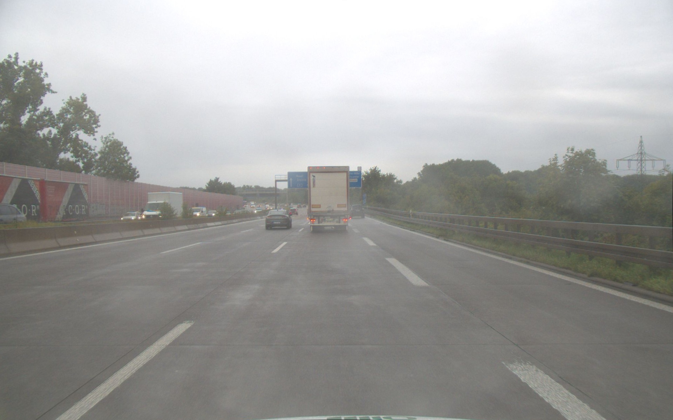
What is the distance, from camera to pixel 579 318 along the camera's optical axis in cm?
791

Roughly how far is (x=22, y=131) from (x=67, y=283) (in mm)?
59095

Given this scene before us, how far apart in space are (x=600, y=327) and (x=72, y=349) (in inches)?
251

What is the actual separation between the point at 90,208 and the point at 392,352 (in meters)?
51.6

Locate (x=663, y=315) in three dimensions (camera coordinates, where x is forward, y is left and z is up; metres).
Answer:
(8.08, -4.59, -1.49)

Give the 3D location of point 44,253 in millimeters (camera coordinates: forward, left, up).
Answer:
(19446, 10218, -1557)

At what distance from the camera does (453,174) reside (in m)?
77.7

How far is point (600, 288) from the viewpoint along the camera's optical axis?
1082 cm

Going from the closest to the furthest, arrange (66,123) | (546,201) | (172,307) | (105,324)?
(105,324), (172,307), (546,201), (66,123)

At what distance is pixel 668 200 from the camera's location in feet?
63.6

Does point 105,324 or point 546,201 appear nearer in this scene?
point 105,324

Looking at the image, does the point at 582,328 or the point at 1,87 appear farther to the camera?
the point at 1,87

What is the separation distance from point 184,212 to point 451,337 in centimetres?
4135

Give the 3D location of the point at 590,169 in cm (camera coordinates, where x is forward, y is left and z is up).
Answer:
(2542, -1118, 157)

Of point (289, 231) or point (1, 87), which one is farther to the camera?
point (1, 87)

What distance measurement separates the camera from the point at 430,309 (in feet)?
28.6

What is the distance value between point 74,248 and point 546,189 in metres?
21.0

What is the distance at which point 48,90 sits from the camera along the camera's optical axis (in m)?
78.0

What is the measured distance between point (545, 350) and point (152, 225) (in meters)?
31.4

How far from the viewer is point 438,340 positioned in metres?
6.63

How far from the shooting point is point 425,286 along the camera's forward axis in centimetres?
1104

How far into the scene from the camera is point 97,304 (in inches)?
355

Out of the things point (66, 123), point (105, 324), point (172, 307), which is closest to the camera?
point (105, 324)
